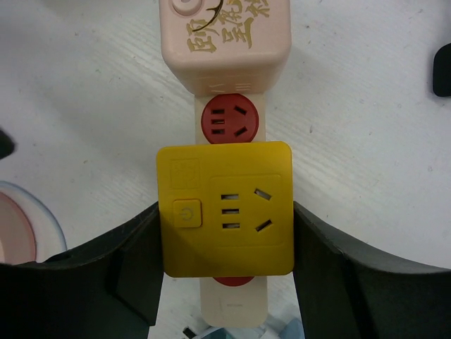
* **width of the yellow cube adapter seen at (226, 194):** 57 millimetres
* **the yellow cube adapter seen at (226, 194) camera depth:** 118 millimetres
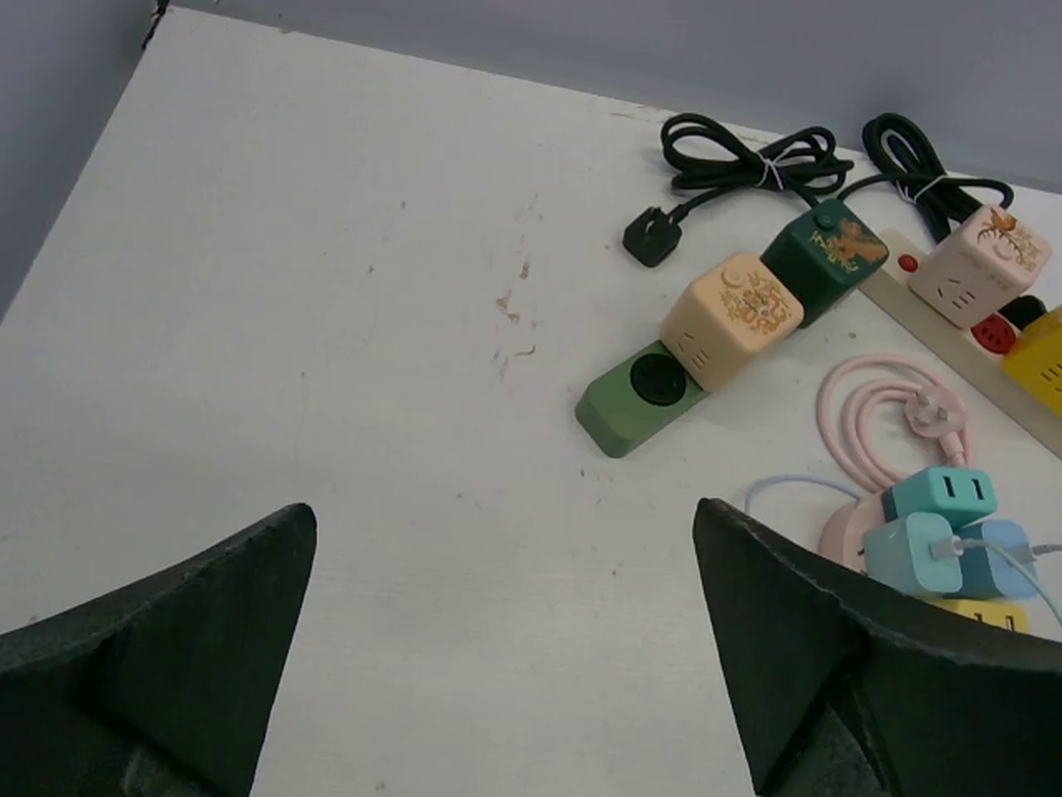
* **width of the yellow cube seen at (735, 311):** 74 millimetres
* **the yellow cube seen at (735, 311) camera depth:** 369 millimetres
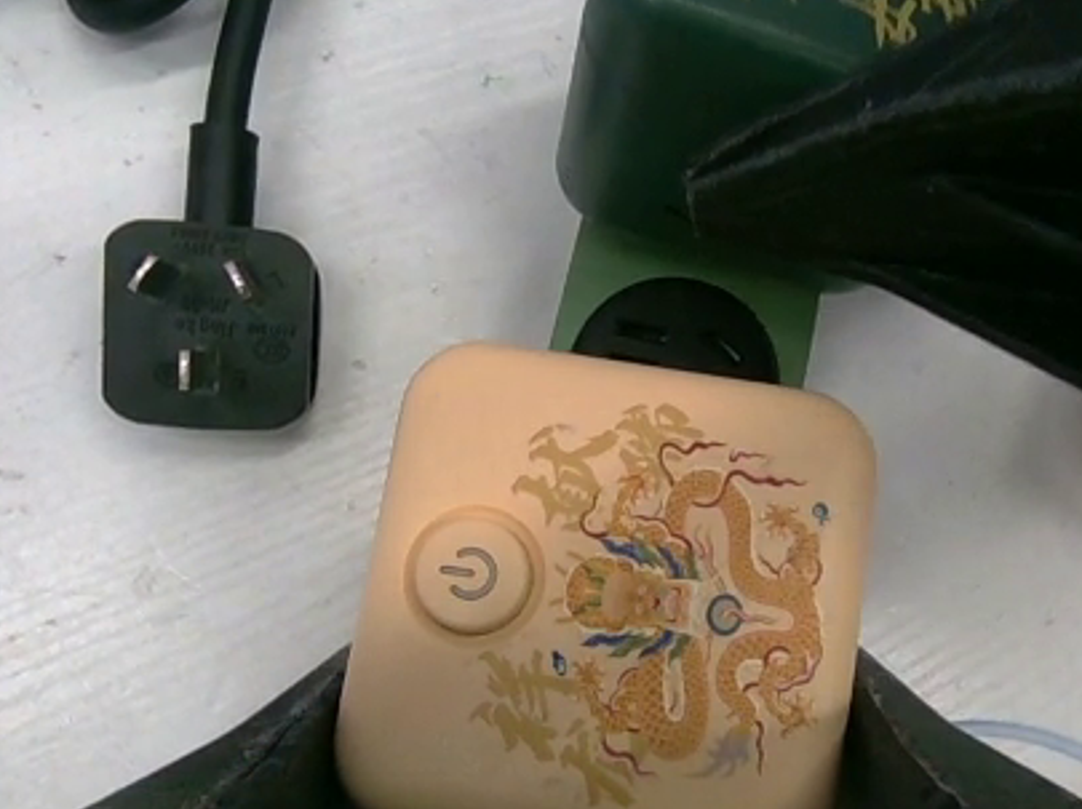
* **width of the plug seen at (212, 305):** 34 millimetres
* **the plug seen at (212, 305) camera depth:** 170 millimetres
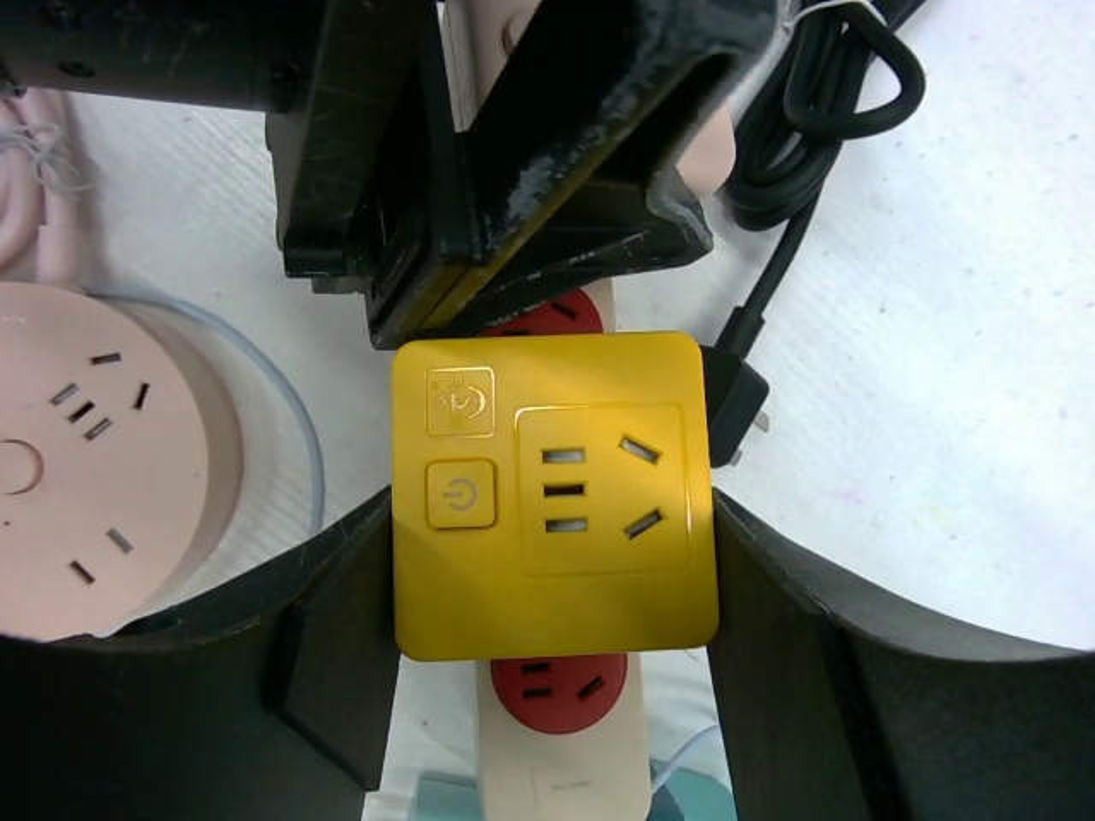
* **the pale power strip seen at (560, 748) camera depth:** 170 millimetres
